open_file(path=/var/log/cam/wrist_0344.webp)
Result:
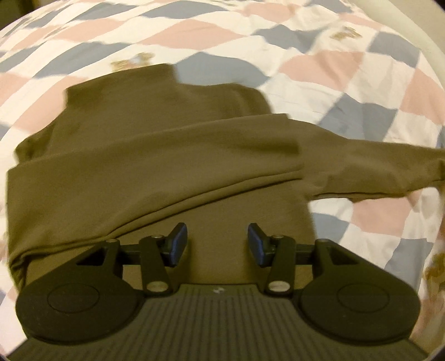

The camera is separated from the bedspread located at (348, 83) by 30.7cm.
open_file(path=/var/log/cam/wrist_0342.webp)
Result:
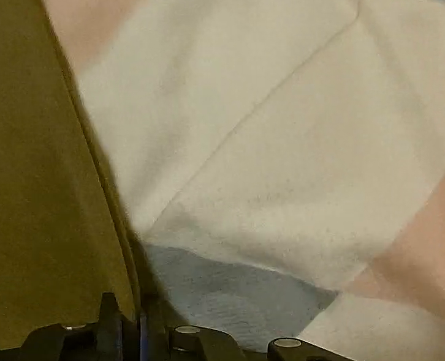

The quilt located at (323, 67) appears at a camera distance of 17.5cm.
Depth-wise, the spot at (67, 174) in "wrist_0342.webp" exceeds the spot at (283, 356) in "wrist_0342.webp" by 7.4cm.
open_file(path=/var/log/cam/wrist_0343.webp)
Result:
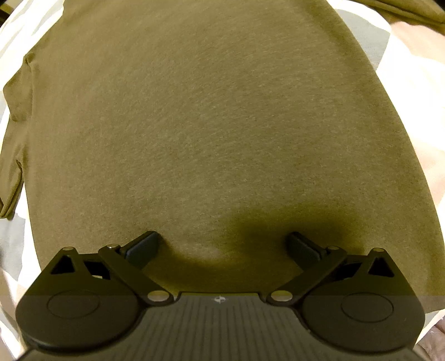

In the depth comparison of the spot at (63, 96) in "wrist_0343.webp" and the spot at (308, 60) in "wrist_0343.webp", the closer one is the spot at (308, 60) in "wrist_0343.webp".
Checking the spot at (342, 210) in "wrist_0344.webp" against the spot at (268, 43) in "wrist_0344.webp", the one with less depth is the spot at (342, 210) in "wrist_0344.webp".
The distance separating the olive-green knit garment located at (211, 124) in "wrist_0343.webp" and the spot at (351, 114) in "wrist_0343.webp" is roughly 10.3cm.
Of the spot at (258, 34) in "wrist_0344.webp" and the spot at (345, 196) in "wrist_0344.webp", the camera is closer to the spot at (345, 196) in "wrist_0344.webp".
